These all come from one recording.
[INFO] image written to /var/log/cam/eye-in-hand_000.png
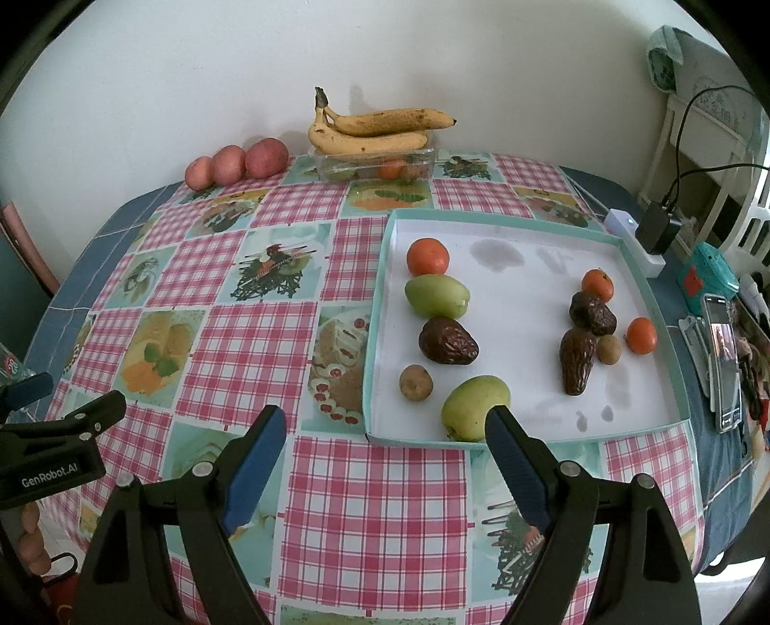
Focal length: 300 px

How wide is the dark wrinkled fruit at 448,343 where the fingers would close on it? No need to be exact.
4 cm
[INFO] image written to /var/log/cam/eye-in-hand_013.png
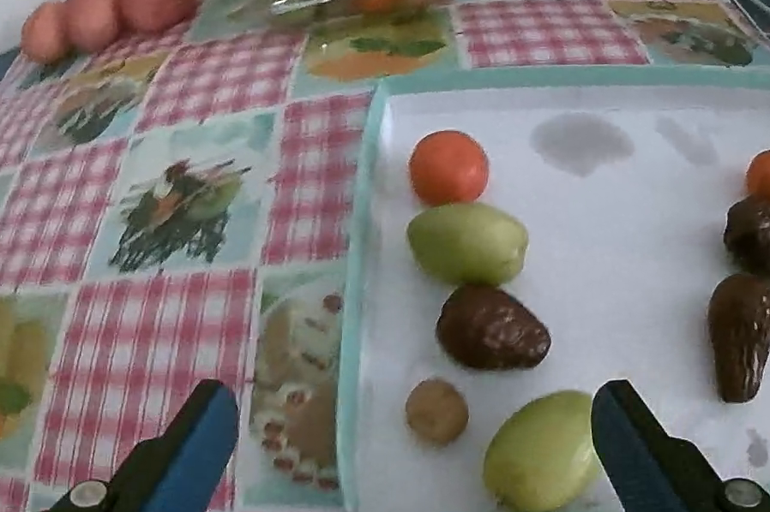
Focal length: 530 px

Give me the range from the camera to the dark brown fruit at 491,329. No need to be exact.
20 cm
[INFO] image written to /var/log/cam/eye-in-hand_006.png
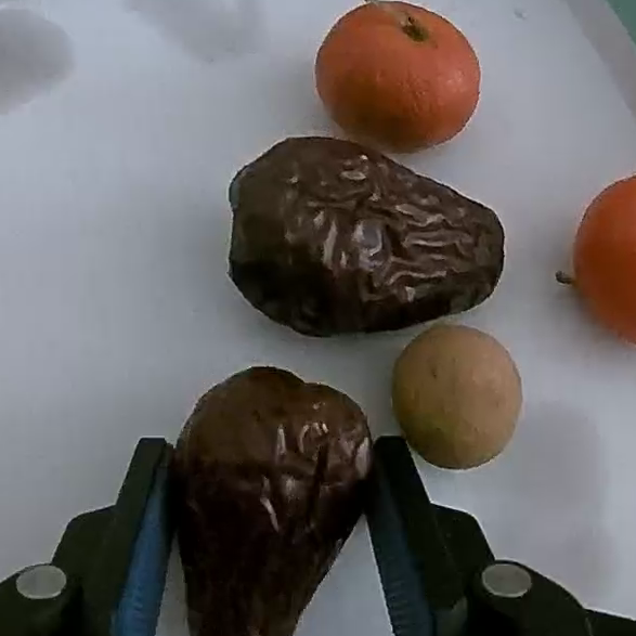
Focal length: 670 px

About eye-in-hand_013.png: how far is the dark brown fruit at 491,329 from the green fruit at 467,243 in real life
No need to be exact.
4 cm
